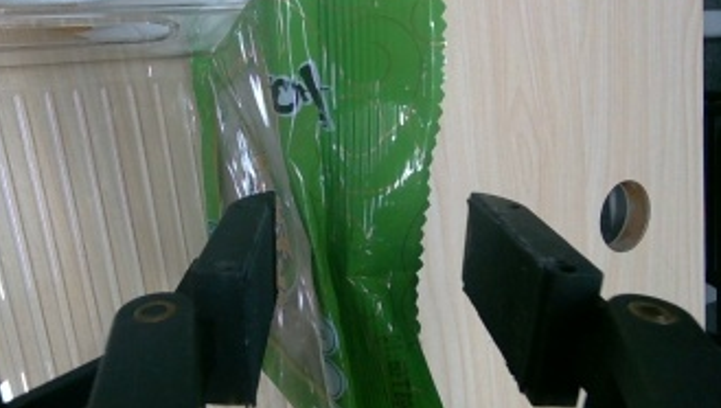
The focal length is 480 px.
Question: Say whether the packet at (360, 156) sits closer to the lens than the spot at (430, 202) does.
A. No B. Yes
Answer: B.

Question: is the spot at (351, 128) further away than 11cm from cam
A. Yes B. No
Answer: B.

